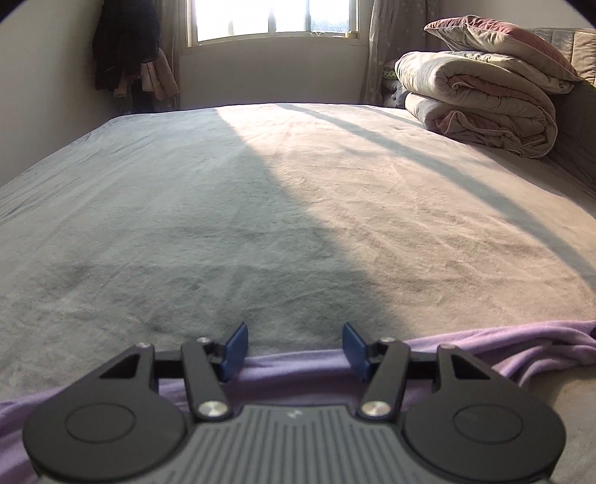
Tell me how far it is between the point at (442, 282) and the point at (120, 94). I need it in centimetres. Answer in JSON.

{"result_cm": 240.1}

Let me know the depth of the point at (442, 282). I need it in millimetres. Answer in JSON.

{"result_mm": 197}

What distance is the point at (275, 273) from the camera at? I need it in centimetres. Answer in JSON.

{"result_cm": 20.6}

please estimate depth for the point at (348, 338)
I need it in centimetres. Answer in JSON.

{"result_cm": 12.9}

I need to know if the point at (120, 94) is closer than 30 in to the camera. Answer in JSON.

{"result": false}

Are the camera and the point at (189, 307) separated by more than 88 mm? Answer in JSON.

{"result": true}

